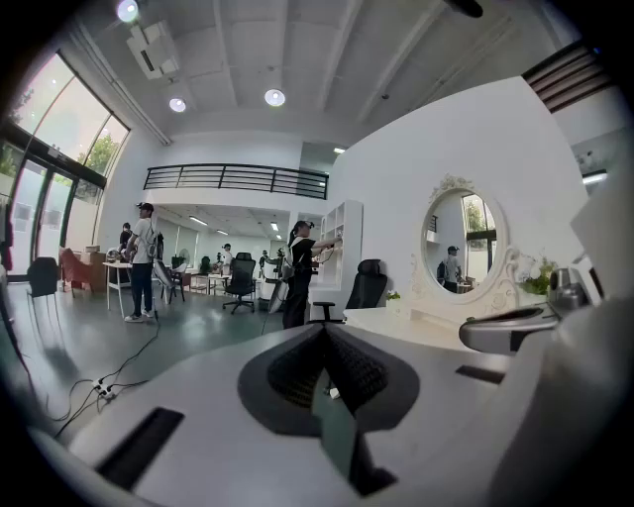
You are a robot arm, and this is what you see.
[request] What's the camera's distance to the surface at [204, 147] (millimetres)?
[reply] 3371 mm.
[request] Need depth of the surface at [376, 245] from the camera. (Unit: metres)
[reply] The camera is 1.492 m from the surface at [376, 245].
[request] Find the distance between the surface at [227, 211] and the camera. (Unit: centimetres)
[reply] 387.8 cm from the camera.
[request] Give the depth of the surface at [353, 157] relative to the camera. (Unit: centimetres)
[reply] Its depth is about 231.0 cm.
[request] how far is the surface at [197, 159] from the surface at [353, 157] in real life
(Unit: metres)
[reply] 4.517 m or so.
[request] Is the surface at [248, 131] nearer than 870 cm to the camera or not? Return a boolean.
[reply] true
